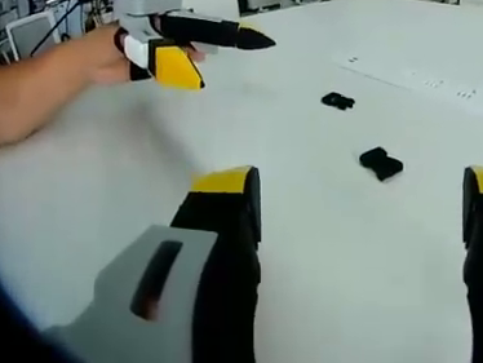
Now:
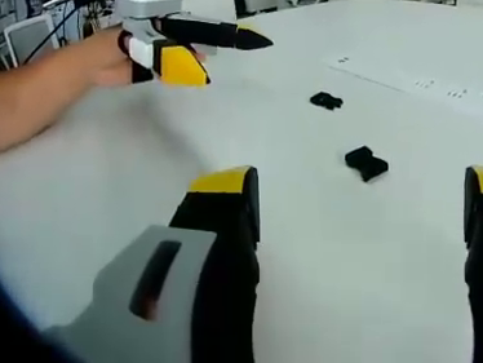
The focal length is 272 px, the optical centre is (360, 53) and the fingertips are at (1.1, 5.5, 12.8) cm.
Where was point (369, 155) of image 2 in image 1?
[383, 155]
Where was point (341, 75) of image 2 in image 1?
[352, 75]
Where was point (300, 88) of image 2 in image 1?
[308, 88]
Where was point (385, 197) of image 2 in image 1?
[399, 196]
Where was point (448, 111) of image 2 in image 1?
[459, 112]
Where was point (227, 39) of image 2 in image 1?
[229, 38]
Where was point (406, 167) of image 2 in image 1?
[420, 166]
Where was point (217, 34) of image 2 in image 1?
[218, 32]
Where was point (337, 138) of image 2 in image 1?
[350, 139]
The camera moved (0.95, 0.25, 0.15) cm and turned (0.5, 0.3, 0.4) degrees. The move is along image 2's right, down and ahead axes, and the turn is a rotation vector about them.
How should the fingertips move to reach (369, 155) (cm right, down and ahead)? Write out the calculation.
Match in image 1: (383, 155)
Lens distortion: too large to triangulate
Depth ≈ 18.8 cm
Right of the camera ≈ 0.6 cm
Down from the camera ≈ 7.4 cm
Offset = (right, down, depth) - fingertips = (0.6, 7.4, 18.8) - (1.1, 5.5, 12.8) = (-0.5, 1.9, 6.0) cm
Is that point where the fingertips would close? no
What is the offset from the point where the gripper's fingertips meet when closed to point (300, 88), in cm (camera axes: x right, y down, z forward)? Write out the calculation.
Match in image 1: (308, 88)
Lens distortion: small
Corrected for the turn = (308, 88) rotated by (-0.5, -0.3, -0.4) degrees = (307, 91)
Shift in x = 307 - 300 = 7 px, too small to triangulate
Depth ≈ 30.6 cm
Right of the camera ≈ -6.9 cm
Down from the camera ≈ 4.0 cm
Offset = (right, down, depth) - fingertips = (-6.9, 4.0, 30.6) - (1.1, 5.5, 12.8) = (-8.0, -1.5, 17.8) cm
Is that point where the fingertips would close? no
